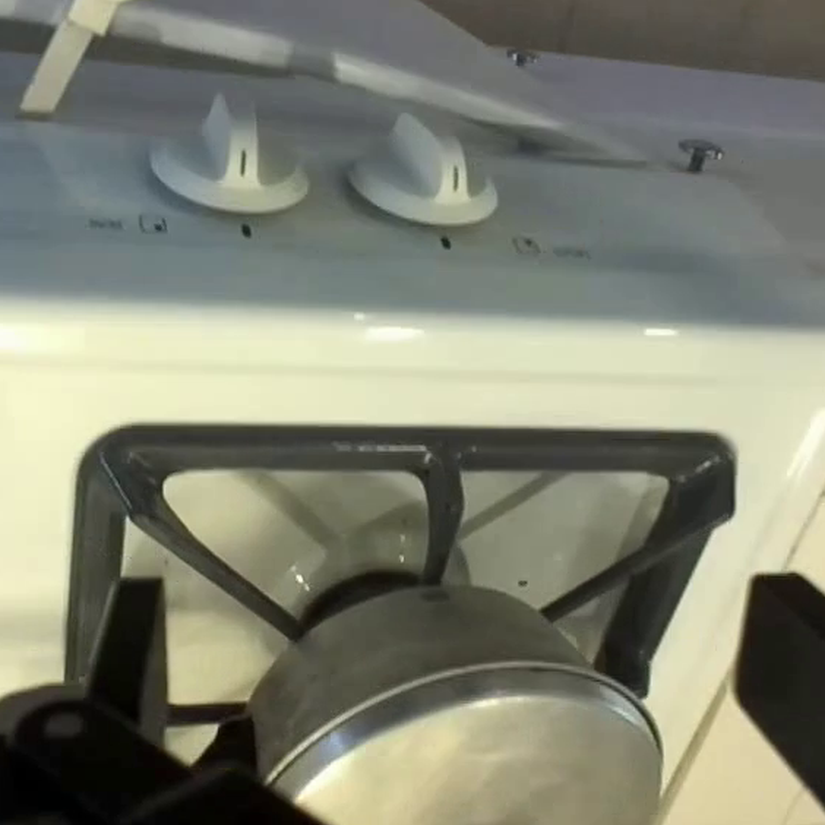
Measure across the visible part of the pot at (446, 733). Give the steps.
Real span ≈ 13.3 cm
Opposite edges: (257, 736), (642, 707)
Span in the image = sqrt((642 - 257)^2 + (736 - 707)^2) = 386 px
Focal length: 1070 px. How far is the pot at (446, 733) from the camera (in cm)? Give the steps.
Distance from the camera = focal length * real span / span in the image = 1070 * 13.3 / 386 = 36.9 cm
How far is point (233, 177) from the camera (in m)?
0.376
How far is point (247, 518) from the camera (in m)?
0.436
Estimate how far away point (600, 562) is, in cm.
48.5
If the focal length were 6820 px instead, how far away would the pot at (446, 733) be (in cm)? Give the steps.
Distance from the camera = focal length * real span / span in the image = 6820 * 13.3 / 386 = 235.0 cm
